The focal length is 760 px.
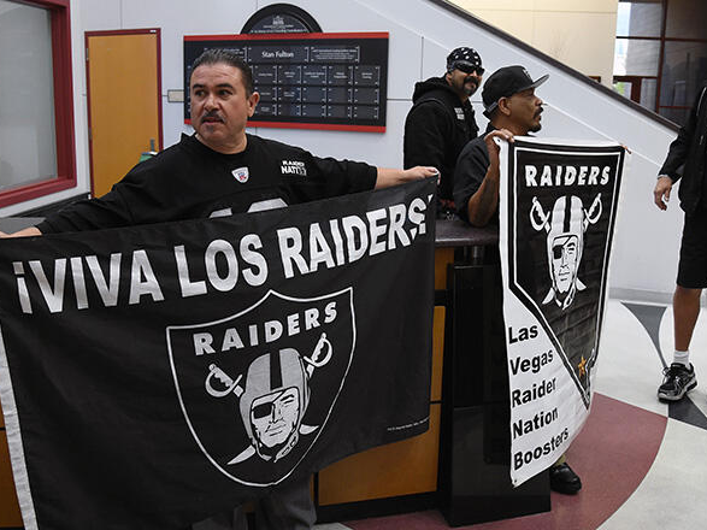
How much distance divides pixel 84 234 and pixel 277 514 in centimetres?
96

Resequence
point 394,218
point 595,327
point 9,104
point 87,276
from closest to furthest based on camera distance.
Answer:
point 87,276, point 394,218, point 595,327, point 9,104

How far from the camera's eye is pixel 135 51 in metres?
6.56

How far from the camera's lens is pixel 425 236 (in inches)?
92.5

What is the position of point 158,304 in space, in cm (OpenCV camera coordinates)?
(-48, 10, 191)

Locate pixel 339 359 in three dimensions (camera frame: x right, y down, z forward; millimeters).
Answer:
(-41, 272, 2206)

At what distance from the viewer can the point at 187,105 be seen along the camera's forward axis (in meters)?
6.59

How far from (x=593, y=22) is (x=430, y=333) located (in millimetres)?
9684

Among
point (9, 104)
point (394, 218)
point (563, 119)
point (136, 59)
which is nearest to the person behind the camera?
point (394, 218)

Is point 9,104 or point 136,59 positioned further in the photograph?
point 136,59

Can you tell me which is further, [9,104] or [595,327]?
[9,104]

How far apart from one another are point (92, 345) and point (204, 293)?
0.95ft

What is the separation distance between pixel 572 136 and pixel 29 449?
460 cm

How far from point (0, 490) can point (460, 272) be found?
1.50 m

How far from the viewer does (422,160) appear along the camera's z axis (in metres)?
3.41

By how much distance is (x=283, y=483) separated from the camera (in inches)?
85.0

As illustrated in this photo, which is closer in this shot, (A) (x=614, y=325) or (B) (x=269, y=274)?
(B) (x=269, y=274)

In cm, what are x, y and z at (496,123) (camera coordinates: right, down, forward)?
(50, -49, 265)

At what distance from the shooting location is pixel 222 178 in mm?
2051

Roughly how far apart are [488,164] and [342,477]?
1.14m

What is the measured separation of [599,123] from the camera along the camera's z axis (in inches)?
215

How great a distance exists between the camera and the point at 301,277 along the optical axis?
6.84 feet

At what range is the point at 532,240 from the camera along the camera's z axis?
7.75ft
